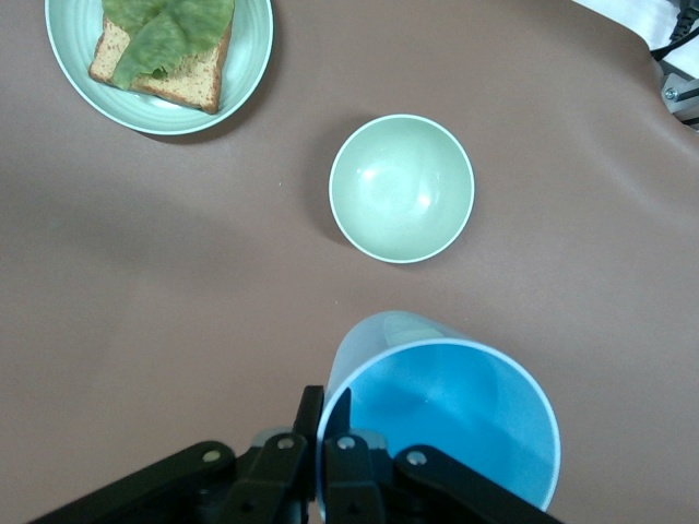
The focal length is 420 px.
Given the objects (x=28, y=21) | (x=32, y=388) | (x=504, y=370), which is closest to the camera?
(x=504, y=370)

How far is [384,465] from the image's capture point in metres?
0.115

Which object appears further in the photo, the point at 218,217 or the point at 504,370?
the point at 218,217

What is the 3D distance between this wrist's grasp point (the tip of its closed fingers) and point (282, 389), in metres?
0.310

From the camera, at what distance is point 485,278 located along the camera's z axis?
463mm

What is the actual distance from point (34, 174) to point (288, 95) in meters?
0.260

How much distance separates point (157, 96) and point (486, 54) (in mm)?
329

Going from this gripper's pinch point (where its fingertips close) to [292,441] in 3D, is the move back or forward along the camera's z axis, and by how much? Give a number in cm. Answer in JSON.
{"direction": "back", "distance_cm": 4.6}

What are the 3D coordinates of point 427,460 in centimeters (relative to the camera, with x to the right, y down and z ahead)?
(1.9, 5.0, 10.8)

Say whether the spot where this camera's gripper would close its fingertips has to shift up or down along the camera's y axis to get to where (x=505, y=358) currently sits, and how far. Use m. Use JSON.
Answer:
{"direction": "up", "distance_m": 0.032}

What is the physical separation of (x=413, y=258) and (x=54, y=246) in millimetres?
357

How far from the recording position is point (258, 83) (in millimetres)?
417

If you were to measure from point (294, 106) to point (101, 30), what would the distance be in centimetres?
19.0

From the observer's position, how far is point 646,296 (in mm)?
483

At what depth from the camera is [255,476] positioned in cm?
9.7

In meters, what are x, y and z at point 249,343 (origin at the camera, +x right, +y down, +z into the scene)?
(-0.110, 0.081, 0.450)

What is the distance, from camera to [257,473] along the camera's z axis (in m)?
0.100

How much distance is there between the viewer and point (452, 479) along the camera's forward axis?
101mm

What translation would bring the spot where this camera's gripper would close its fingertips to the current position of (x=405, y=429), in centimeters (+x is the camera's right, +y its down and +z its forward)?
(3.5, 1.5, 3.5)

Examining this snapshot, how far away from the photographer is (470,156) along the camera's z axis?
445mm

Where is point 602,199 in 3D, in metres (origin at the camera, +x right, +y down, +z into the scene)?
(0.275, -0.074, 0.463)

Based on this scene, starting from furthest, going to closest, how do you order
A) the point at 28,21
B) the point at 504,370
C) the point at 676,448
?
1. the point at 676,448
2. the point at 28,21
3. the point at 504,370

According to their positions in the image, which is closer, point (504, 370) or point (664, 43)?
point (504, 370)

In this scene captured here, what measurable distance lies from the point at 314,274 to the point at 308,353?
0.086 m

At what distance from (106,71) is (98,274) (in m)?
0.194

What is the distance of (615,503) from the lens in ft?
1.688

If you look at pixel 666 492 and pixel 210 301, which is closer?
pixel 210 301
